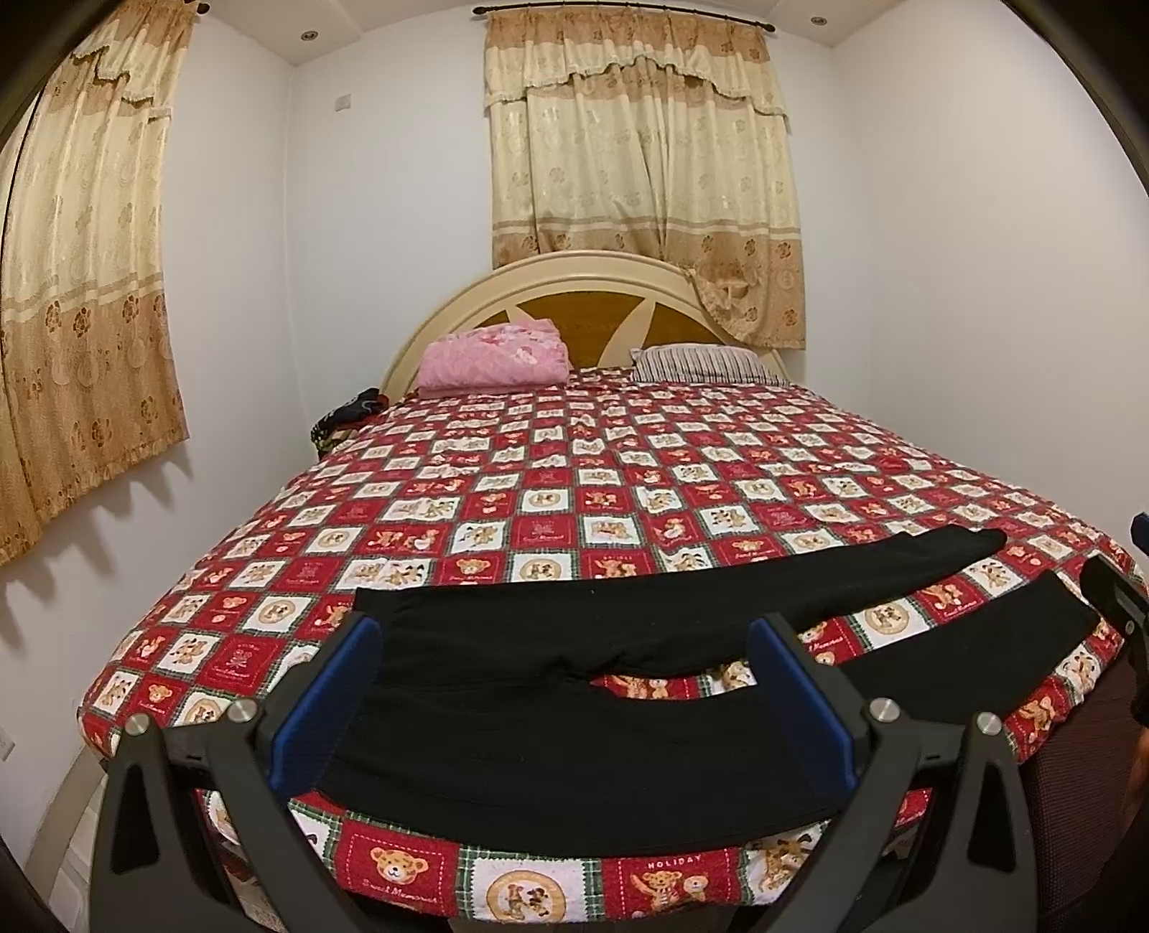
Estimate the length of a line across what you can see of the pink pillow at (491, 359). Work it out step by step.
Real size ≈ 56.9 cm
Edge pixels: (419, 368), (566, 350)
Size in pixels = √((566 − 419)² + (368 − 350)²) = 148 px
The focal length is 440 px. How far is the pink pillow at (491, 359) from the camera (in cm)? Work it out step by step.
Distance from the camera = focal length × real size / size in pixels = 440 × 56.9 / 148 = 169.2 cm
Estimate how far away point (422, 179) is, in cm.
162.7
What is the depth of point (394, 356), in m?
1.962
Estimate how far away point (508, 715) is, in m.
0.321
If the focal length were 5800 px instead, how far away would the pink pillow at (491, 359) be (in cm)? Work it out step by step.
Distance from the camera = focal length × real size / size in pixels = 5800 × 56.9 / 148 = 2229.9 cm
